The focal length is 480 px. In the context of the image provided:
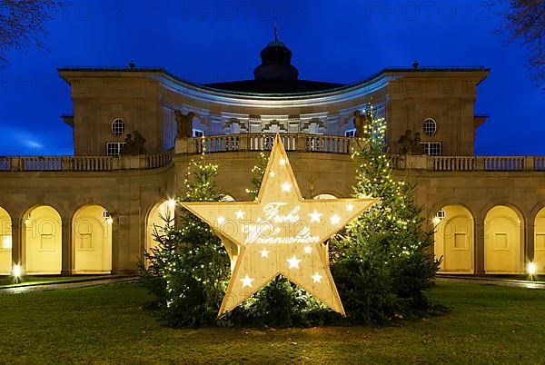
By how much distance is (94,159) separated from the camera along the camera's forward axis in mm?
33625

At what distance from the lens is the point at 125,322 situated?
14.4 meters

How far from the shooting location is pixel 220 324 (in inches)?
531

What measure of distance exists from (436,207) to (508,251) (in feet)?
24.4

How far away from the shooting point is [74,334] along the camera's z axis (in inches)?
506

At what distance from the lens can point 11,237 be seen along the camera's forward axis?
34.2 metres

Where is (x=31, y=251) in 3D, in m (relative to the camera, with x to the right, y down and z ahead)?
(-17.75, 5.05, 35.25)

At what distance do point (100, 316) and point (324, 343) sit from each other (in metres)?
7.84

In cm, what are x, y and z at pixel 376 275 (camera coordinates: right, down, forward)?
(299, 268, 1379)

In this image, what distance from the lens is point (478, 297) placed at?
19906 mm

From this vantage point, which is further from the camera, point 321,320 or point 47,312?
point 47,312

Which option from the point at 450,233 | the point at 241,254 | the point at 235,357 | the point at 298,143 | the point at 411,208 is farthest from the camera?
the point at 450,233

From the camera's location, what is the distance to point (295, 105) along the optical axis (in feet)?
139

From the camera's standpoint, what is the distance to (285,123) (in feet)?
140

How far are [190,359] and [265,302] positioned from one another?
3758mm

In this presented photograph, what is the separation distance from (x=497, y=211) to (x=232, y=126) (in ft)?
73.2

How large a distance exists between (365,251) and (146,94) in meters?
27.8

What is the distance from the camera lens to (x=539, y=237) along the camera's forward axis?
34781mm

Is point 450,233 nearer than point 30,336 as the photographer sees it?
No

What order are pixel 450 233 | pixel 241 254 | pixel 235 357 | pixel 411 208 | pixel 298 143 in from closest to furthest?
pixel 235 357
pixel 241 254
pixel 411 208
pixel 298 143
pixel 450 233

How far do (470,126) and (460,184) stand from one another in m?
7.16

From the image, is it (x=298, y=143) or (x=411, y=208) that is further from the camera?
(x=298, y=143)

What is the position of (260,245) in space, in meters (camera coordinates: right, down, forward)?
(-0.32, 1.67, 12.65)
